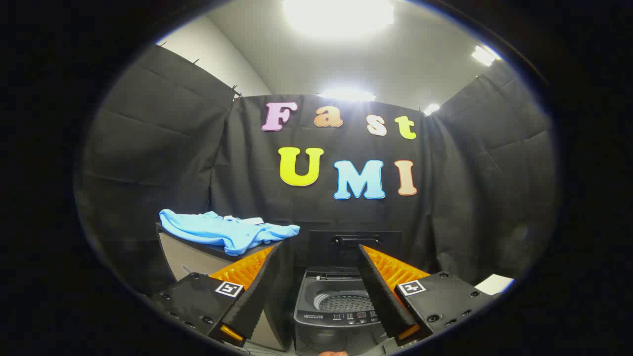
| the light blue garment at pixel (x=228, y=231) camera range | 31.7 centimeters. |
| range to the spot at (x=237, y=237) | 29.5 centimeters. |
| the light blue garment at pixel (x=228, y=231) / the spot at (x=297, y=115) distance | 116.4 centimeters. |
| viewer distance to the spot at (x=432, y=128) | 113.0 centimeters. |
| depth to the spot at (x=211, y=221) | 38.5 centimeters. |
